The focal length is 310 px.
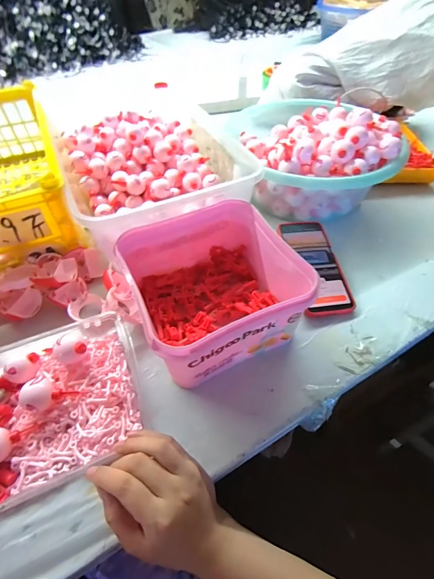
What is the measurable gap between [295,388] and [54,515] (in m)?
0.279

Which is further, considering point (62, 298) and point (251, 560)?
point (62, 298)

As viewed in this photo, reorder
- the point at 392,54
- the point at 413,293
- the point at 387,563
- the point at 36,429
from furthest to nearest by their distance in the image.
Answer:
the point at 387,563 > the point at 392,54 > the point at 413,293 > the point at 36,429

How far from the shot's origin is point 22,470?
31.1cm

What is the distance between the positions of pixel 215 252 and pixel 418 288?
12.24 inches

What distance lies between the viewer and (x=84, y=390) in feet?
1.137

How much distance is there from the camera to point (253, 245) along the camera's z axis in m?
0.447

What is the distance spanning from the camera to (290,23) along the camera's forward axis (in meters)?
1.449

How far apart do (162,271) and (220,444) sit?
0.249 metres

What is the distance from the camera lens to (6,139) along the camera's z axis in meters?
0.707

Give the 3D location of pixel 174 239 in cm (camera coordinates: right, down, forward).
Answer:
(-5.8, -6.9, 42.8)

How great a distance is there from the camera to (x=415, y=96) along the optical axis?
0.704 m

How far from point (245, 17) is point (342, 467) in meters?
1.818

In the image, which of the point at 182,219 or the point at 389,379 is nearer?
the point at 182,219

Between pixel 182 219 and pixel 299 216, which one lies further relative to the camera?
pixel 299 216

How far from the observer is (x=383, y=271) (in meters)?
0.488

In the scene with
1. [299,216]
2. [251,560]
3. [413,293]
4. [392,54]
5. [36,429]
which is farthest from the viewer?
[392,54]

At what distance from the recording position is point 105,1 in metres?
1.153

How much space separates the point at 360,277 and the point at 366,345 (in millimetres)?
121

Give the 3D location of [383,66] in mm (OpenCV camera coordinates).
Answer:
(376, -503, 698)

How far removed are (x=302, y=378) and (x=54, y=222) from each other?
40.2cm

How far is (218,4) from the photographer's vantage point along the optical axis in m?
1.411

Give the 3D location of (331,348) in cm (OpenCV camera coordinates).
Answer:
(15.0, 7.7, 40.6)
